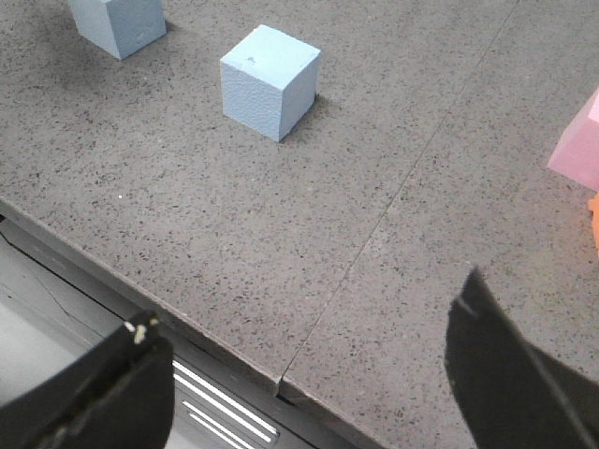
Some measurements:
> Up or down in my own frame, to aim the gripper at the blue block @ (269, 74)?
up
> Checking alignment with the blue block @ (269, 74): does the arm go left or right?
left
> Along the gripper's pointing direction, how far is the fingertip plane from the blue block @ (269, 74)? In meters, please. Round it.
0.28 meters
